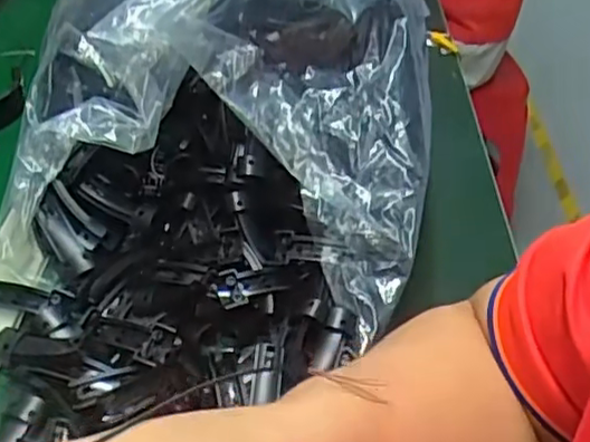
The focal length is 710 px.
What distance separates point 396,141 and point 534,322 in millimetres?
207

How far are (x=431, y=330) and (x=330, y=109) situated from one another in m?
0.200

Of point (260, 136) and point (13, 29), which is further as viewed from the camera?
point (13, 29)

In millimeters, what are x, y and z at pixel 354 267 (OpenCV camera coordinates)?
(39, 30, 465)

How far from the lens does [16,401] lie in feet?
1.338

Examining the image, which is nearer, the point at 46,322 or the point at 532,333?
the point at 532,333

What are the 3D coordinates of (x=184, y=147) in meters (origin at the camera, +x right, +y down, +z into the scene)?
(-0.079, -0.052, 0.505)

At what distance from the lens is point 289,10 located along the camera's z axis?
0.484 m

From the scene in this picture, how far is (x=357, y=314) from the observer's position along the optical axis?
1.506ft

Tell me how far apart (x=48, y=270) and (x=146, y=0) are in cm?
19.9

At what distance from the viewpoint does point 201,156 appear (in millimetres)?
511

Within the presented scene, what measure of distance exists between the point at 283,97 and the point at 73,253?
0.589 ft

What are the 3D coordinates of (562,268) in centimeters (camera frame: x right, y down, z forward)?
(11.2, 2.0, 29.9)

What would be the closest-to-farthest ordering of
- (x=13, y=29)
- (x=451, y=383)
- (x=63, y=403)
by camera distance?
(x=451, y=383), (x=63, y=403), (x=13, y=29)

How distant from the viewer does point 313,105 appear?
0.501 meters

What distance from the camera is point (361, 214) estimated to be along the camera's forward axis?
46.8cm

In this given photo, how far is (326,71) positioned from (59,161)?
0.196 meters

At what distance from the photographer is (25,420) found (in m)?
0.400

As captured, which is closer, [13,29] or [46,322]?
[46,322]

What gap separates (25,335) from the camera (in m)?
0.436

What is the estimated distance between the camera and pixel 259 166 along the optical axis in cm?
49.8

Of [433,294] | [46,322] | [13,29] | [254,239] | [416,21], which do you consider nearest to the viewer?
[46,322]

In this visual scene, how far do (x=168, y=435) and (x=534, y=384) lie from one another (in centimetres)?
18.8
